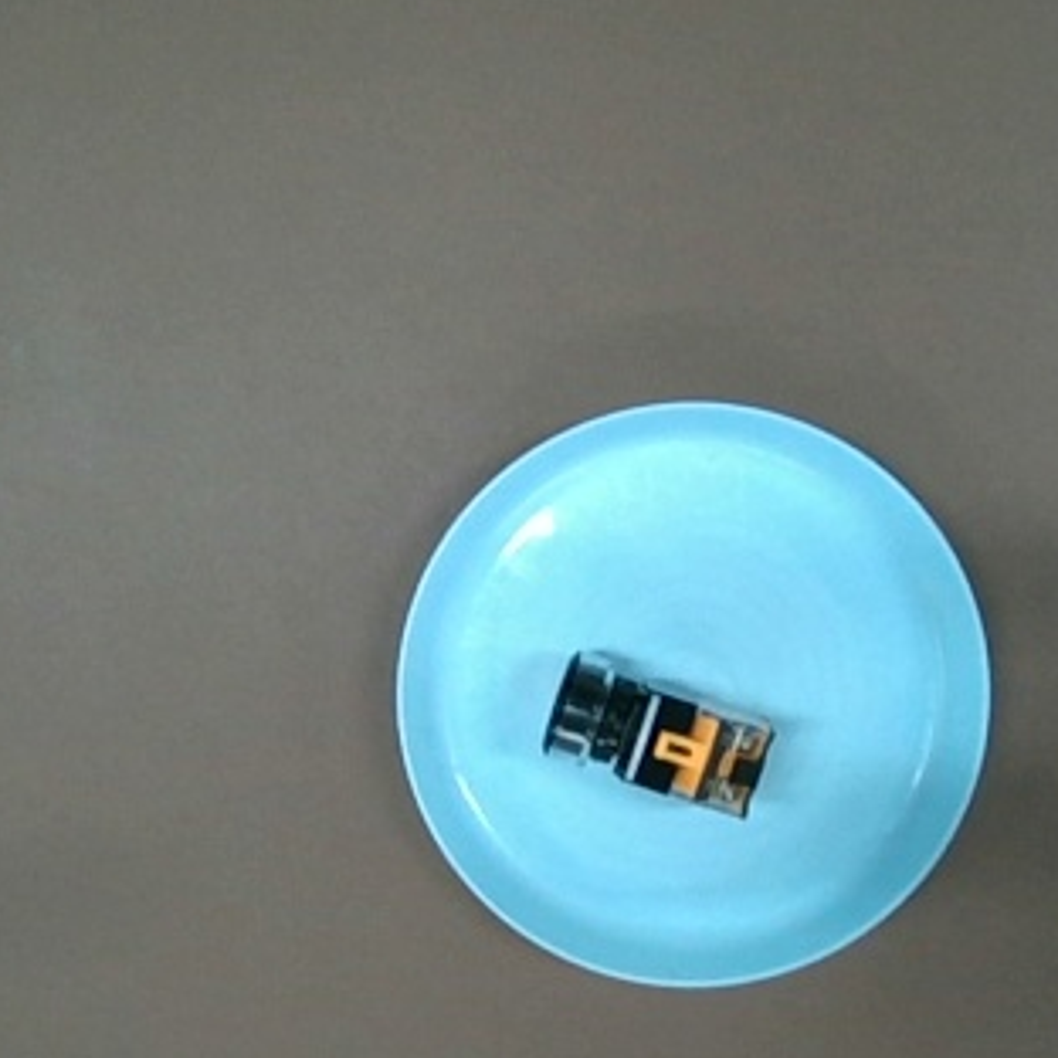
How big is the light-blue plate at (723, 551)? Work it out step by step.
Actual size: about 18.5 cm
Opposite edges: (398, 695), (988, 695)
Size in pixels = 988 - 398 = 590 px
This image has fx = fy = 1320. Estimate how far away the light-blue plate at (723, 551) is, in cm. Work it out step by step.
Depth = focal length * actual size / size in pixels = 1320 * 18.5 / 590 = 41.4 cm
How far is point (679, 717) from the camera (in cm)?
39.5
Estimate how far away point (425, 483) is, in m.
0.43
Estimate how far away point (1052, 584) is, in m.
0.42
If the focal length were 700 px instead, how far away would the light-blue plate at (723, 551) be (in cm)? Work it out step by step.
Depth = focal length * actual size / size in pixels = 700 * 18.5 / 590 = 21.9 cm
